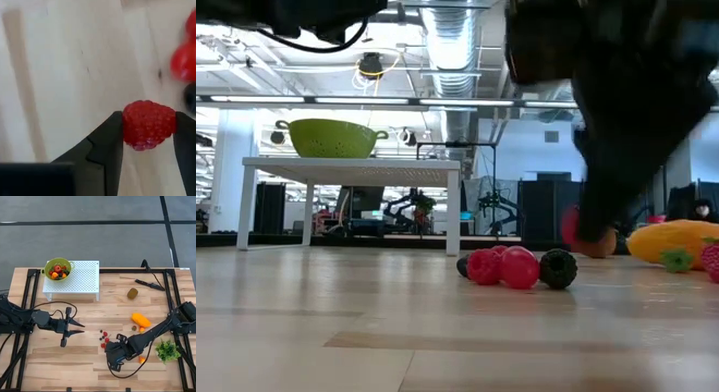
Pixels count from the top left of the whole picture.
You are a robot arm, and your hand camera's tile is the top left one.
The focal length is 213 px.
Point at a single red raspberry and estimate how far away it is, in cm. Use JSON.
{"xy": [148, 123], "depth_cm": 8.8}
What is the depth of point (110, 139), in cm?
7.2
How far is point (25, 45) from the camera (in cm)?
14.7
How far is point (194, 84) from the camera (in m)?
0.12
